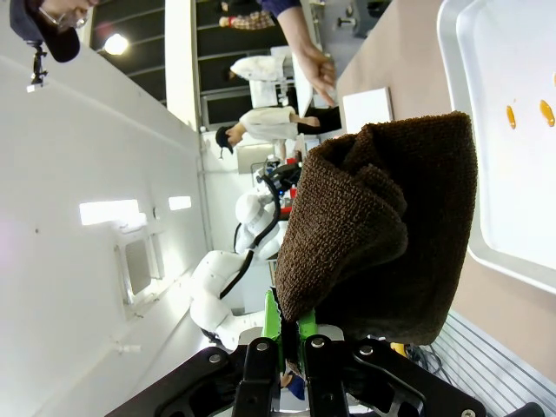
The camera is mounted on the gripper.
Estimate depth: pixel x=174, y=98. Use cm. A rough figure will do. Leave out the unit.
590
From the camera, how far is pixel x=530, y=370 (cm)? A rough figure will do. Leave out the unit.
39
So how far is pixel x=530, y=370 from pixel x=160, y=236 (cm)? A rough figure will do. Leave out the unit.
388
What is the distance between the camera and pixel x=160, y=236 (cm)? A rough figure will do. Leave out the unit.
376
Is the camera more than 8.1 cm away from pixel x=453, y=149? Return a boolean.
true
